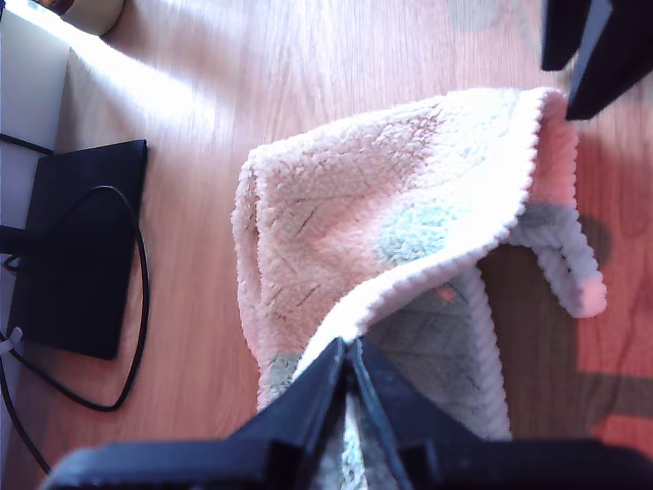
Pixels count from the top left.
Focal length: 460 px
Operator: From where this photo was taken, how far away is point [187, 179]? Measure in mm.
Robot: 356mm
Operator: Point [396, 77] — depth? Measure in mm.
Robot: 267mm
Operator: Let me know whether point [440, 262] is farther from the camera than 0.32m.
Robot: No
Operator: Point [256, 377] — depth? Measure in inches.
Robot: 11.3in
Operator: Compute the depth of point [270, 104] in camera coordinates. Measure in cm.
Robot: 31.9cm
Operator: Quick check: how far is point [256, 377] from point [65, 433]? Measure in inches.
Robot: 8.6in
